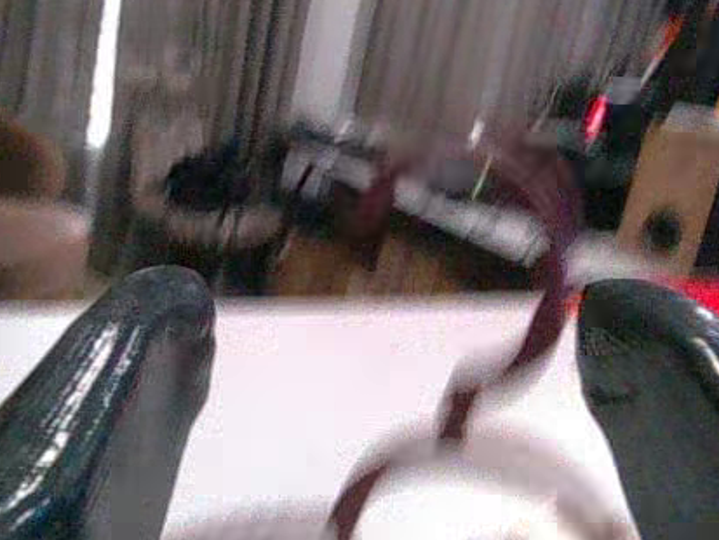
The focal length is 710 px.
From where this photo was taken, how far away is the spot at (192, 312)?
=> 9 cm
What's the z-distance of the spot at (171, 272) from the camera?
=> 9 cm
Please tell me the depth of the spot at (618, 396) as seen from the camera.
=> 9 cm
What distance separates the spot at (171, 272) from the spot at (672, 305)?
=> 6 cm
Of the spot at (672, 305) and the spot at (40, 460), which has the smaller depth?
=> The spot at (40, 460)
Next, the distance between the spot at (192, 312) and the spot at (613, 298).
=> 6 cm
